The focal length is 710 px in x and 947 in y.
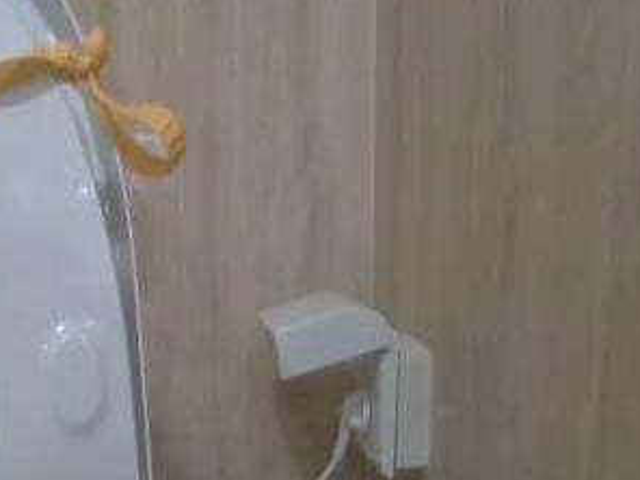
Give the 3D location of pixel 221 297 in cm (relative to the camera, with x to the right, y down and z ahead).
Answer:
(-9.5, 4.0, 65.4)

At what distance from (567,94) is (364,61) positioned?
0.808ft

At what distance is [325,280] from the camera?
2.247ft

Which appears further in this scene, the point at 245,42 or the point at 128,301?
the point at 245,42

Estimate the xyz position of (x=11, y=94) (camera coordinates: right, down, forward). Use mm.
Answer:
(-173, -63, 373)

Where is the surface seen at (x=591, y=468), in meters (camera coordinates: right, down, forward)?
(0.170, 0.110, 0.468)

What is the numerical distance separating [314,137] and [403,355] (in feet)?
0.590

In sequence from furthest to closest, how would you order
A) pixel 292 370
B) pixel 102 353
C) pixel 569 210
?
1. pixel 292 370
2. pixel 569 210
3. pixel 102 353

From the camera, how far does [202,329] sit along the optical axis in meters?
0.647

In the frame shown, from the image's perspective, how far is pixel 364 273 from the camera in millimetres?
695

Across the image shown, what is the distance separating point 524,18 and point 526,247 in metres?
0.124

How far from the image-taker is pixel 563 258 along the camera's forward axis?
0.503 m

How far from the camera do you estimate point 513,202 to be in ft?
1.830

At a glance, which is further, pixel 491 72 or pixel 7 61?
pixel 491 72

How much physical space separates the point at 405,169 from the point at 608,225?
0.272 metres

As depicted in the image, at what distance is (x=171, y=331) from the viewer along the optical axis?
0.638m

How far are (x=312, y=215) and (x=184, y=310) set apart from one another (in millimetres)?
142

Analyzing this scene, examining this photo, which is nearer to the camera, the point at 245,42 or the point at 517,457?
the point at 517,457

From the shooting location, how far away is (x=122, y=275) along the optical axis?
1.193ft

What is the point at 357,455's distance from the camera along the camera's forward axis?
68.4cm

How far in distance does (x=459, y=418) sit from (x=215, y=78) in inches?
12.69

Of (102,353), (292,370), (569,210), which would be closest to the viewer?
(102,353)

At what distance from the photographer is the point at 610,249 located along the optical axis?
460mm
